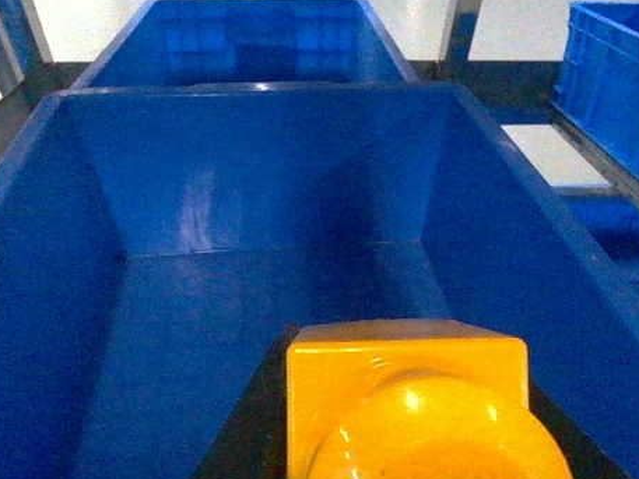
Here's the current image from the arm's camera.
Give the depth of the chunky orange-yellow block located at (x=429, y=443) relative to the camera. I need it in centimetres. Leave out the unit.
6.2
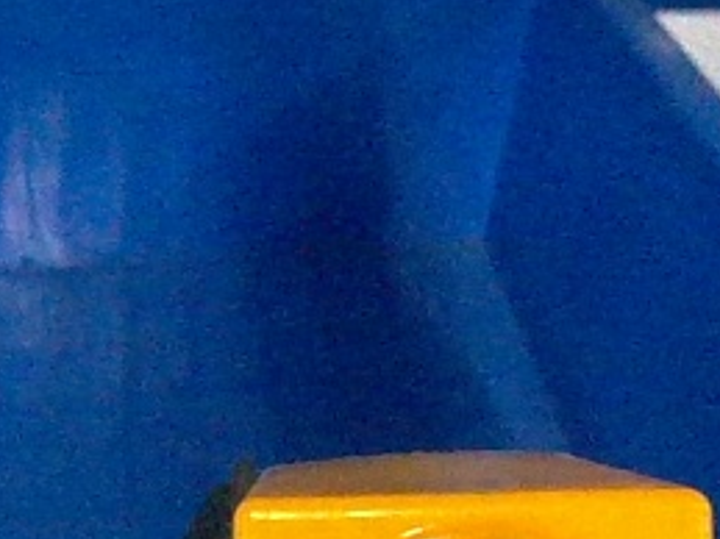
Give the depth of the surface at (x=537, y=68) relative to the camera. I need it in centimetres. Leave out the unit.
50.9
